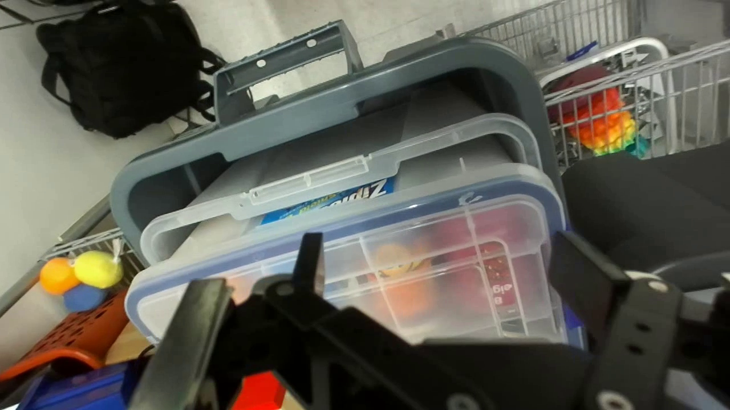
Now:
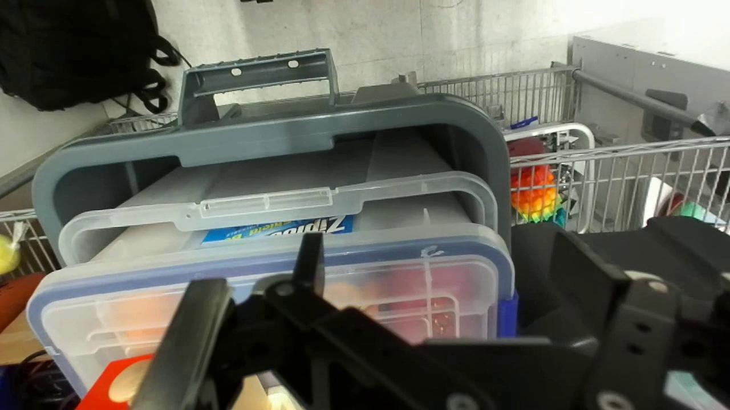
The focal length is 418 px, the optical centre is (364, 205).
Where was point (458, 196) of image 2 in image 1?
[497, 138]
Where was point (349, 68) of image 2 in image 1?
[385, 35]
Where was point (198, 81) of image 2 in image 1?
[228, 80]
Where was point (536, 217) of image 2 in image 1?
[612, 149]
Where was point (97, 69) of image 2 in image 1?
[155, 90]
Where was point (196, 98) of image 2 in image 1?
[230, 96]
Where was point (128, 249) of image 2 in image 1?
[198, 243]
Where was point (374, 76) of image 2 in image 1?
[412, 38]
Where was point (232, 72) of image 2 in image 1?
[258, 64]
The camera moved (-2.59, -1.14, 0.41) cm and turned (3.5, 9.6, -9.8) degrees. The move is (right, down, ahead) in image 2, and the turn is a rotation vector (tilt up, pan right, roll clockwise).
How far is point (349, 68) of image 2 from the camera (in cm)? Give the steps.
In image 1: (385, 35)
Lens distortion: small
With the camera's turn undone = (385, 35) rotated by (-3.5, -9.6, 9.8) degrees = (341, 64)
Parallax in x = 341 - 349 = -8 px, too small to triangulate
Estimated depth ~ 129.0 cm
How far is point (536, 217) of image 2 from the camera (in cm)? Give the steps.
In image 1: (612, 149)
Lens distortion: small
With the camera's turn undone = (612, 149) rotated by (-3.5, -9.6, 9.8) degrees = (528, 212)
Parallax in x = 528 - 536 = -8 px, too small to triangulate
Estimated depth ~ 106.8 cm
